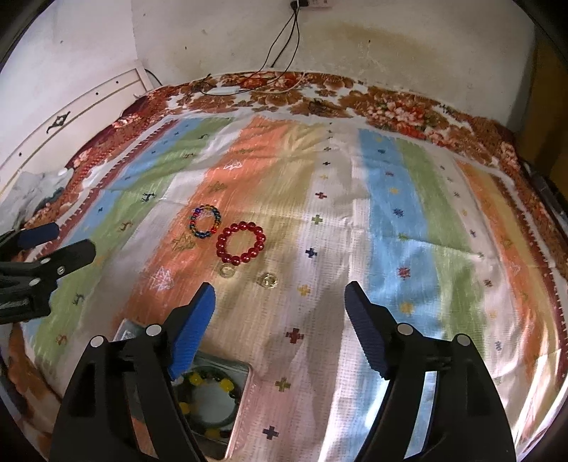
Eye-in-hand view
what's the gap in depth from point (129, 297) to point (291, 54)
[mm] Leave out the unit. 480
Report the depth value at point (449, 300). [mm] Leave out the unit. 240
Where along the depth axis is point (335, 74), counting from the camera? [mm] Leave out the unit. 744
